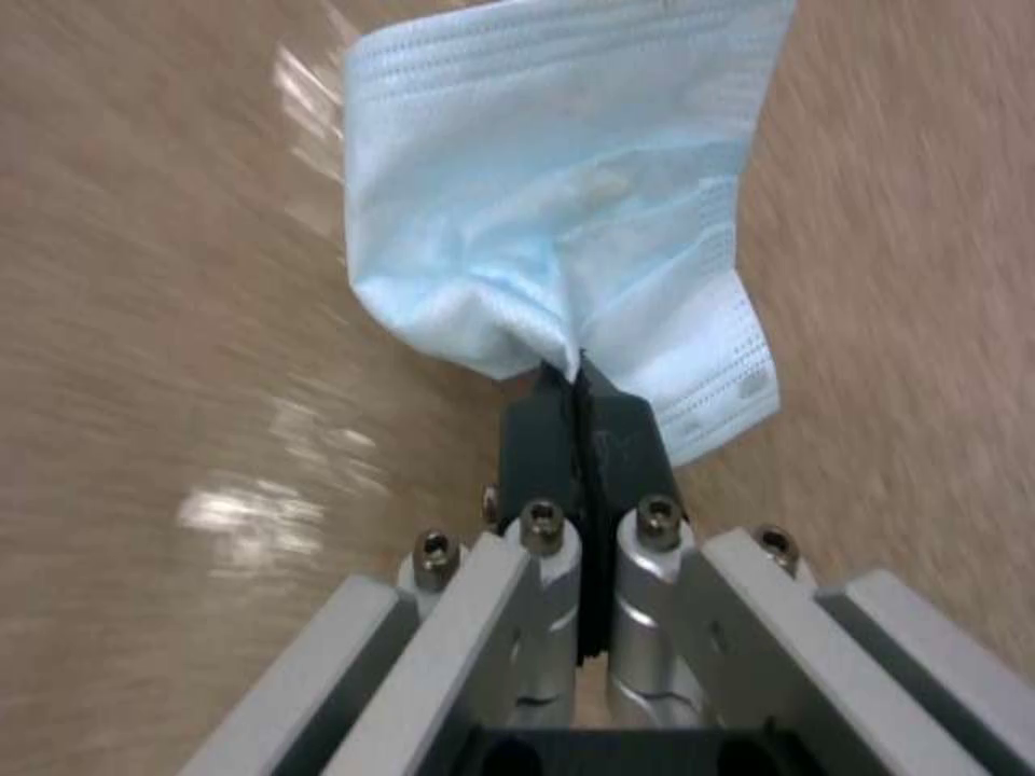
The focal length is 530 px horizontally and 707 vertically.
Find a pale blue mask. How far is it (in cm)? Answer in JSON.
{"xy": [548, 149], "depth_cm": 13.6}
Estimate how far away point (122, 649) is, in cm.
13.7
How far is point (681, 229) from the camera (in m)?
0.149
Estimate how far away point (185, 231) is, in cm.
16.0
